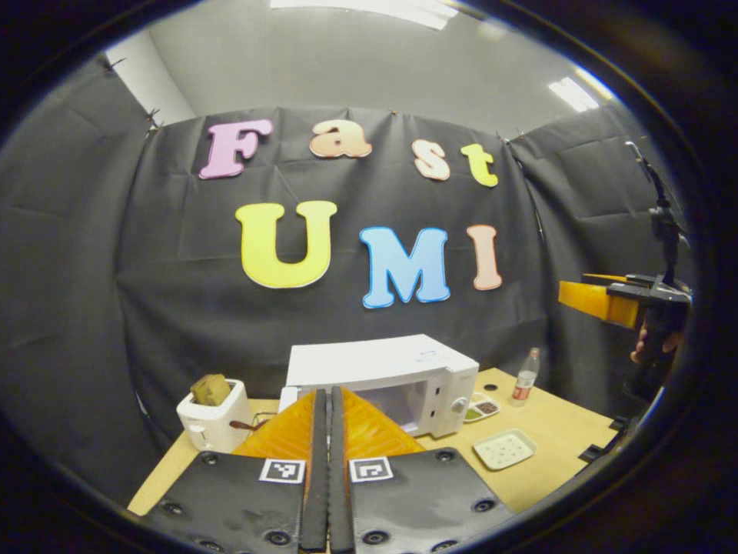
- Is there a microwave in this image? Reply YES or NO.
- YES
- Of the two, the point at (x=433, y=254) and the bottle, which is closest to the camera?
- the bottle
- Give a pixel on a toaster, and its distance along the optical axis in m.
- (x=212, y=415), 0.374 m
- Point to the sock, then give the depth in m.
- sock not found
